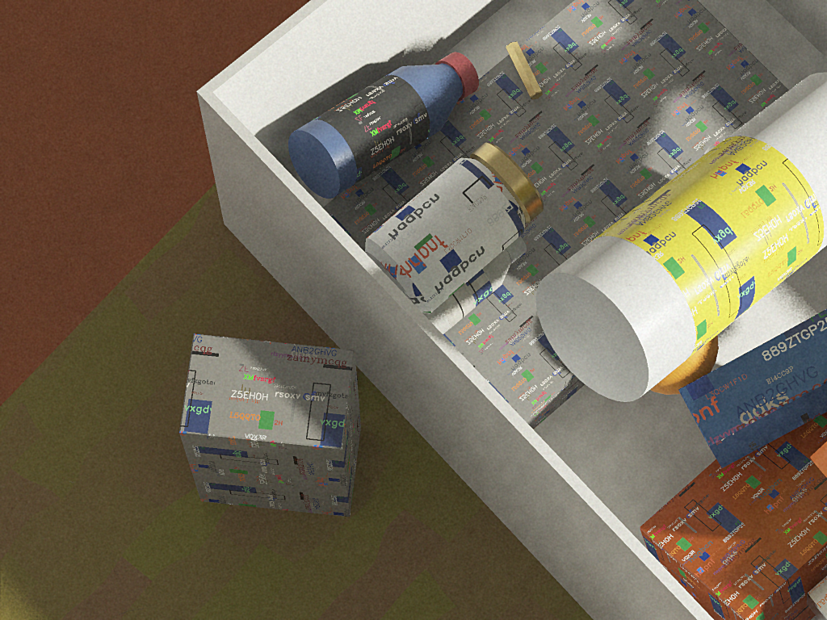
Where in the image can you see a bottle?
[379, 123]

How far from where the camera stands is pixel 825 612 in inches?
61.97

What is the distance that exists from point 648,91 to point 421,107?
0.165 m

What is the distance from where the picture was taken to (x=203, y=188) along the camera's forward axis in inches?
107.66

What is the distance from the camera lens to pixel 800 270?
5.729ft

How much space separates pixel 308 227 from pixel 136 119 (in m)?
1.231

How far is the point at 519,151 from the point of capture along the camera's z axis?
5.624 ft

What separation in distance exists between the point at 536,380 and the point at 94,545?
1.014 ft

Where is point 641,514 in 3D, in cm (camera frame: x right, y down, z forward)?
(15.0, 13.4, 169.0)

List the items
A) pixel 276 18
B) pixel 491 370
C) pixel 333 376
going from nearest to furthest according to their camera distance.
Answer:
pixel 333 376 < pixel 491 370 < pixel 276 18

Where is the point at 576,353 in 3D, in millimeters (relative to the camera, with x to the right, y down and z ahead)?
(95, 25, 1499)

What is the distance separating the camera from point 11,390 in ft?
8.730

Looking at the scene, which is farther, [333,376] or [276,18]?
[276,18]

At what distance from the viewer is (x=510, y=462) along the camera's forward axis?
1555 millimetres

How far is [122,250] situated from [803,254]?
1.307 metres

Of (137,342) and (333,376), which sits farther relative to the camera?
(137,342)

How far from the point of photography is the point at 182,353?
5.683 feet

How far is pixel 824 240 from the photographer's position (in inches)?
60.36
